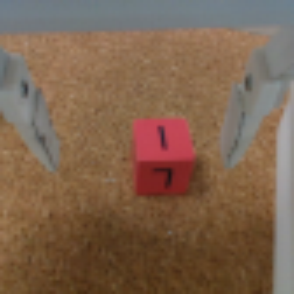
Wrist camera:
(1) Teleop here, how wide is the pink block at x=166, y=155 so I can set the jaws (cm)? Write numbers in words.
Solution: Three centimetres
